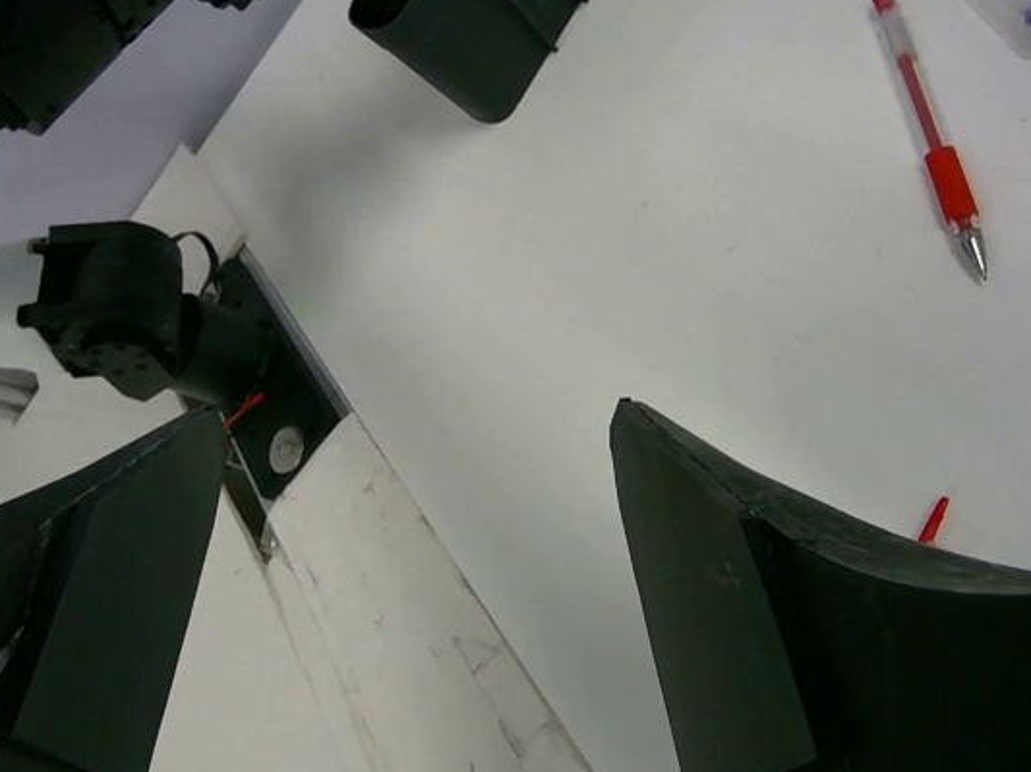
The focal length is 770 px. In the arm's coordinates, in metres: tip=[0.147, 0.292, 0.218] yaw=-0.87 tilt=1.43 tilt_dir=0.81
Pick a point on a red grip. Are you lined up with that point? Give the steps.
Red grip: at (952, 190)
Spot straight below the gripper: (759, 575)
Gap right in the image ≈ 0.102 m
Gap up in the image ≈ 0.121 m
Image right, in the arm's axes = (cos(yaw), sin(yaw)) = (cos(-0.87), sin(-0.87)) = (0.645, -0.764)
Image up, in the arm's axes = (-sin(yaw), cos(yaw)) = (0.764, 0.645)
Move = gap right × image right + gap up × image up = 0.102 × (0.645, -0.764) + 0.121 × (0.764, 0.645) = (0.158, 0.000) m
Target = tip + move = (0.147, 0.292) + (0.158, 0.000) = (0.305, 0.292) m
Distance to move = √(0.158² + 0.000²) = 0.158 m
Lined up (within 0.02 m)? 0.158 ≥ 0.02, so no
